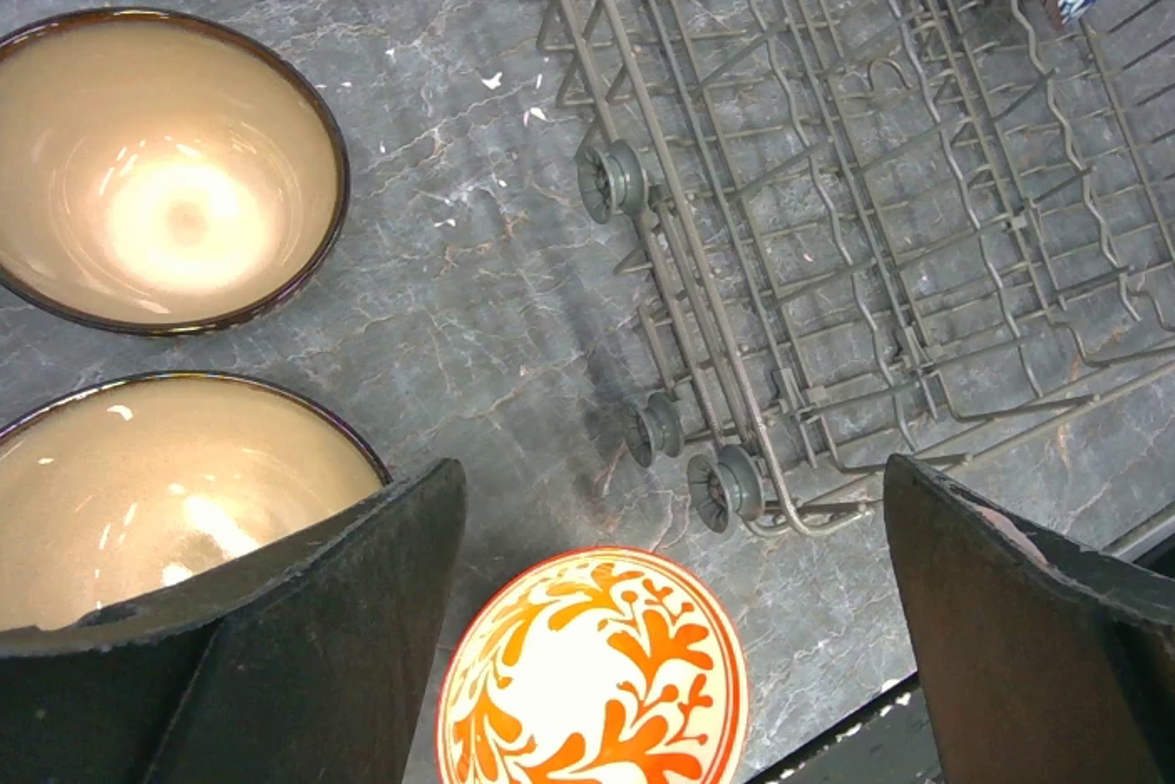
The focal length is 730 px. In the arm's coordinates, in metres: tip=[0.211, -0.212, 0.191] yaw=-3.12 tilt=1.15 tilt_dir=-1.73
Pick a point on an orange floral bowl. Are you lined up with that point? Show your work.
Orange floral bowl: at (598, 675)
Where the gripper would land if lowered straight down: (518, 518)
Offset right in the image: about 0.034 m
Offset up in the image: about -0.065 m
Image right, in the arm's axes = (cos(yaw), sin(yaw)) = (cos(-3.12), sin(-3.12)) = (-1.000, -0.022)
Image up, in the arm's axes = (-sin(yaw), cos(yaw)) = (0.022, -1.000)
Move = offset right * image right + offset up * image up = 0.034 * (-1.000, -0.022) + (-0.065) * (0.022, -1.000) = (-0.035, 0.064) m
Target = tip + move = (0.211, -0.212) + (-0.035, 0.064) = (0.176, -0.148) m
Distance to move = sqrt((-0.035)^2 + 0.064^2) = 0.073 m
Lined up (within 0.02 m)? 0.073 >= 0.02, so no
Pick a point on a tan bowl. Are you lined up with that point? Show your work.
Tan bowl: at (154, 163)
Where the gripper would land if lowered straight down: (518, 518)
Offset right in the image: about -0.146 m
Offset up in the image: about 0.128 m
Image right, in the arm's axes = (cos(yaw), sin(yaw)) = (cos(-3.12), sin(-3.12)) = (-1.000, -0.022)
Image up, in the arm's axes = (-sin(yaw), cos(yaw)) = (0.022, -1.000)
Move = offset right * image right + offset up * image up = -0.146 * (-1.000, -0.022) + 0.128 * (0.022, -1.000) = (0.149, -0.125) m
Target = tip + move = (0.211, -0.212) + (0.149, -0.125) = (0.360, -0.337) m
Distance to move = sqrt(0.149^2 + (-0.125)^2) = 0.194 m
Lined up (within 0.02 m)? 0.194 >= 0.02, so no
